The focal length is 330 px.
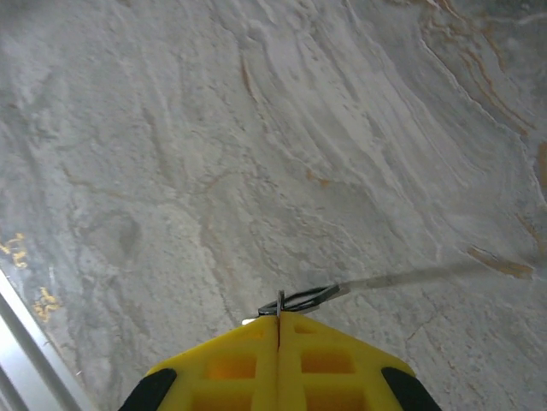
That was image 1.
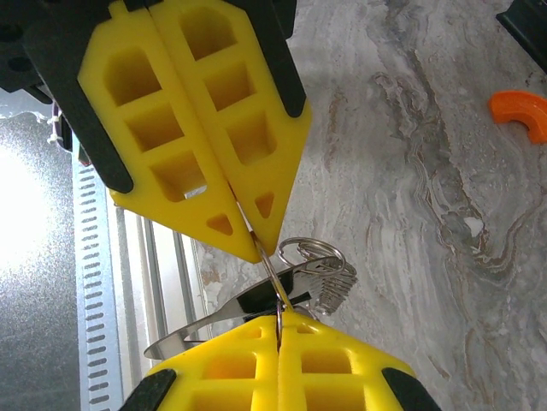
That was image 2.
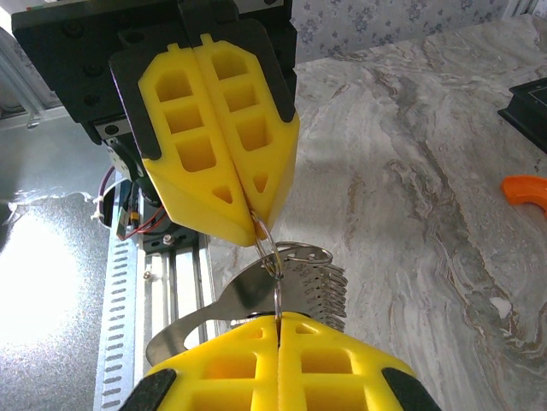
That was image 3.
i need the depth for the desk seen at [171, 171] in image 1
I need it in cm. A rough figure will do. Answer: Maybe 17 centimeters.
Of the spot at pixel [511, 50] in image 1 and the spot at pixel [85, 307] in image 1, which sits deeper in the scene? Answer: The spot at pixel [85, 307] in image 1, I'd say.
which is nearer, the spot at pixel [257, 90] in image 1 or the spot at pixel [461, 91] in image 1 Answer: Looks like the spot at pixel [461, 91] in image 1.
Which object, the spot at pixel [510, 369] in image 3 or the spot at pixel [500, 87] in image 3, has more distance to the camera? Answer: My answer is the spot at pixel [500, 87] in image 3.
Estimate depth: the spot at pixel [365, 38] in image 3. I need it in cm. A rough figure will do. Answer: Roughly 71 centimeters.
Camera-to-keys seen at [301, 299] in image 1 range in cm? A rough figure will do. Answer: Its depth is about 15 centimeters.
